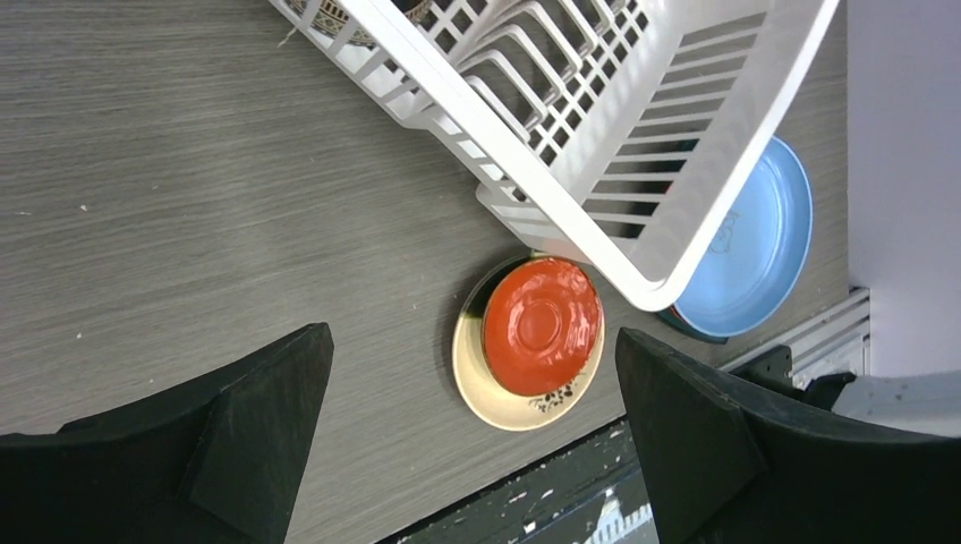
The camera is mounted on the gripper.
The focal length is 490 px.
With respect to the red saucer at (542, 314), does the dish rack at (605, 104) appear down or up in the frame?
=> up
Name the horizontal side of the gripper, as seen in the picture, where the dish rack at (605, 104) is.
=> right
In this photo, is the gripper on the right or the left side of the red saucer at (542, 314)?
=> left
